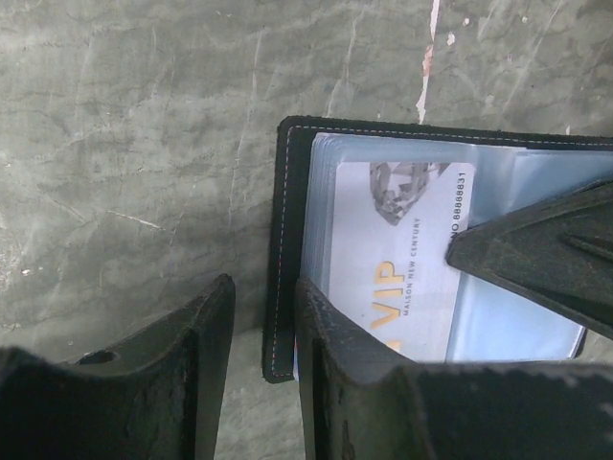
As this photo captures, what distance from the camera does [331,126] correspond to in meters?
0.146

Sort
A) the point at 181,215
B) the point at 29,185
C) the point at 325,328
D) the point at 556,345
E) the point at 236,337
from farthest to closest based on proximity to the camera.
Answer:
1. the point at 556,345
2. the point at 236,337
3. the point at 181,215
4. the point at 29,185
5. the point at 325,328

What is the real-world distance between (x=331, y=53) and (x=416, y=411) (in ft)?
0.429

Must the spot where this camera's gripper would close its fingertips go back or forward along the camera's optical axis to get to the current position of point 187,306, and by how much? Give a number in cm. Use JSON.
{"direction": "back", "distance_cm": 4.2}

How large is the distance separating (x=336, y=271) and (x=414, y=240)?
33 mm

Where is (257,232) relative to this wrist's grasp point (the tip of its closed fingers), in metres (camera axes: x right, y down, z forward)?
(-0.002, -0.017, 0.001)

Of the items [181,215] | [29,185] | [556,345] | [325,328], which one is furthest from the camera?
[556,345]

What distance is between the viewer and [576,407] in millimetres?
33

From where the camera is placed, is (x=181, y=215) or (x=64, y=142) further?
(x=181, y=215)

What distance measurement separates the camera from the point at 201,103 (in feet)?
0.422

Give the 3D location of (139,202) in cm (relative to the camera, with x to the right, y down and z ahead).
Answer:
(-5.4, -0.9, 13.0)

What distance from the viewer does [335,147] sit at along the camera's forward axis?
0.457 ft

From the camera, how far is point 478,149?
0.162m

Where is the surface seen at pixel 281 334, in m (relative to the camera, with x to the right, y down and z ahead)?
(-0.010, 0.041, 0.163)

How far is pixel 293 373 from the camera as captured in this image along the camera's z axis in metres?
0.170

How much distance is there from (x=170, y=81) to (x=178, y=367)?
8.8 centimetres

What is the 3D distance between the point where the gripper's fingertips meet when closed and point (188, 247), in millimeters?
29

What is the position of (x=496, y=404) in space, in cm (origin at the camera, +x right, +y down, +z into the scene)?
(1.5, 1.4, 3.3)

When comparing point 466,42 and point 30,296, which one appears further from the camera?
point 466,42

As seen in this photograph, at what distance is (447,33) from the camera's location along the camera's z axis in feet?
0.515

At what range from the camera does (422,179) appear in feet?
0.502

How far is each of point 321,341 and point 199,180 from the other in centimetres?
7.4

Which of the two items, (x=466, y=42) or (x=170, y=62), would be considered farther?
(x=466, y=42)

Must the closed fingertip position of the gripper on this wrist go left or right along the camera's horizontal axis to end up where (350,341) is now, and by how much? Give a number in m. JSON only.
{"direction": "right", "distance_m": 0.025}

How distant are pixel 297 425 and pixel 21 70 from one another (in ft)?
0.559

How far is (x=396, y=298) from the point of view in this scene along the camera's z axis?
0.164 metres

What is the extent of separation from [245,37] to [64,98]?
57 mm
